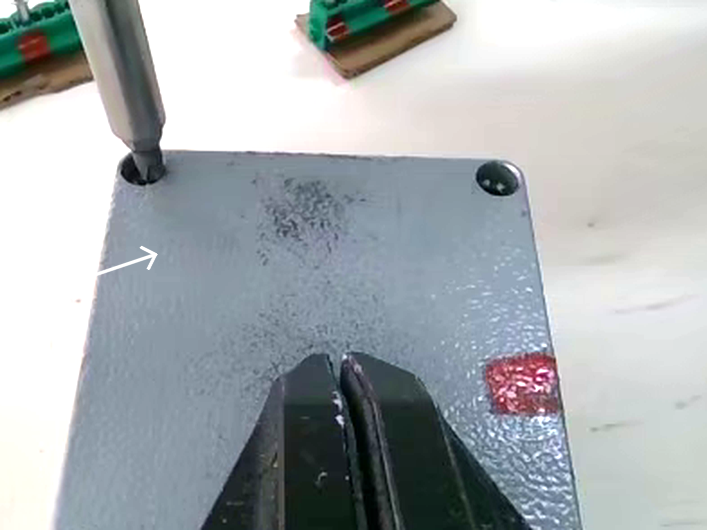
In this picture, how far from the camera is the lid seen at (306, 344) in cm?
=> 10.5
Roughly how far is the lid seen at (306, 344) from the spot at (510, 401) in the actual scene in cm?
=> 3.0
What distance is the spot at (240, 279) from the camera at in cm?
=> 10.9
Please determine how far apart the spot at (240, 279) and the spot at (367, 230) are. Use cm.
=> 2.2
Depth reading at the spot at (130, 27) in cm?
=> 10.7
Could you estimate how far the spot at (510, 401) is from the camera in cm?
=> 10.3
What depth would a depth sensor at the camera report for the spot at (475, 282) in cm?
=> 11.3
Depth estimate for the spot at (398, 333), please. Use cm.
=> 10.7
